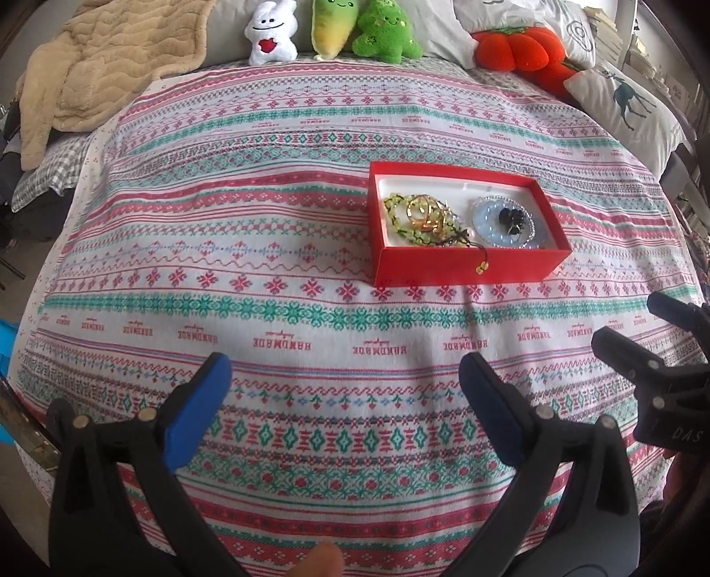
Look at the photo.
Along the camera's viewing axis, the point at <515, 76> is 532 mm out.
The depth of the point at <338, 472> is 144 mm.
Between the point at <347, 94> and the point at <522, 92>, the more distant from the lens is the point at <522, 92>.
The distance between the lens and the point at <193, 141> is 308 mm.
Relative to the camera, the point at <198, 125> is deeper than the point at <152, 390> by 174 mm.
